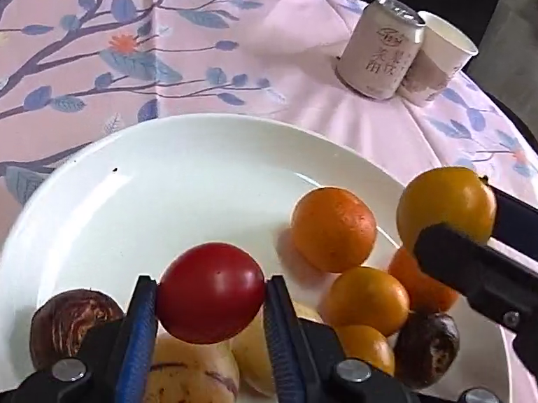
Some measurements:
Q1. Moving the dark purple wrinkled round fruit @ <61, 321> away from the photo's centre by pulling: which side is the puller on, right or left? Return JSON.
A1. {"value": "left"}

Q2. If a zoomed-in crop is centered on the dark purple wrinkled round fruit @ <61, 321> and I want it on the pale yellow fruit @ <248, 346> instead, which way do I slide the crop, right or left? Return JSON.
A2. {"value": "right"}

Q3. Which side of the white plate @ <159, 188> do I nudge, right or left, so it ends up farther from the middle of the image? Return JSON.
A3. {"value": "right"}

